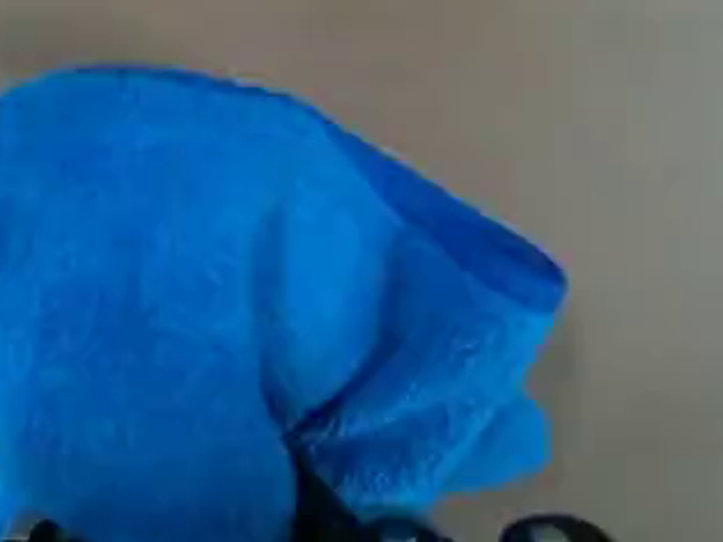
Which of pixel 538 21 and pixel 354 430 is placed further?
pixel 538 21

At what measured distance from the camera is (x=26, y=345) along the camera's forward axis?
10.9 cm

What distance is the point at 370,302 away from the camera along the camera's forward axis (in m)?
0.14

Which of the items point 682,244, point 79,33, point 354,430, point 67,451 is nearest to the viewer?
point 67,451

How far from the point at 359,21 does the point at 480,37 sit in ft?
0.08

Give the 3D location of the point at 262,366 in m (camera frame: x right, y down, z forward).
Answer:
(-0.013, 0.012, 0.120)

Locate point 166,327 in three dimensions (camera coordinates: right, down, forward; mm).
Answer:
(-25, 7, 111)

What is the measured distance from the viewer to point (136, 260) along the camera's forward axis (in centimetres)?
11.3

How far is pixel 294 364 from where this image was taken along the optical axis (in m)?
0.13

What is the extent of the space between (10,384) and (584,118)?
0.12 meters

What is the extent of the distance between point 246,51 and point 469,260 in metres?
0.06

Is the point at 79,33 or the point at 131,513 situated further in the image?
the point at 79,33

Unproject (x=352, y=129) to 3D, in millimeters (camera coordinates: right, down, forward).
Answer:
(-2, -28, 175)

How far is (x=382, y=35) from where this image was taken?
0.17 metres

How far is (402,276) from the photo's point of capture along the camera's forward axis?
0.14 m

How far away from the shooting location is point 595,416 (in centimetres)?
20.7

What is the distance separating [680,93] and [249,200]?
0.10 metres

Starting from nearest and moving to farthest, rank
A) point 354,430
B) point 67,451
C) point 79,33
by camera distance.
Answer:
point 67,451
point 354,430
point 79,33

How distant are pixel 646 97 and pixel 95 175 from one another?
0.12m

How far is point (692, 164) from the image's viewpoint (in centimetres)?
18.7

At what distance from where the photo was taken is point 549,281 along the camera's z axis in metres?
0.15

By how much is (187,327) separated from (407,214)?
45mm

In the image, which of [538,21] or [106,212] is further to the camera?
[538,21]
